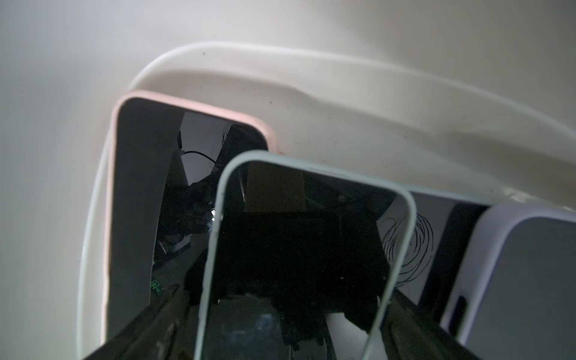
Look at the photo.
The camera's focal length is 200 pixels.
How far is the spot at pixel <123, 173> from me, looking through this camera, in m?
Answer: I'd estimate 0.088 m.
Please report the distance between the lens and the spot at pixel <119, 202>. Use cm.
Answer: Approximately 9.2 cm.
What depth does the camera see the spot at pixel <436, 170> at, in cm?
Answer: It's about 11.8 cm away.
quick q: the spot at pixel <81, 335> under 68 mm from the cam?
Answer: no
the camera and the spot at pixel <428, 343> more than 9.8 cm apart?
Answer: no
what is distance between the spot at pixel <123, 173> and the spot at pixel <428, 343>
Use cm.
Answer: About 13.1 cm apart.
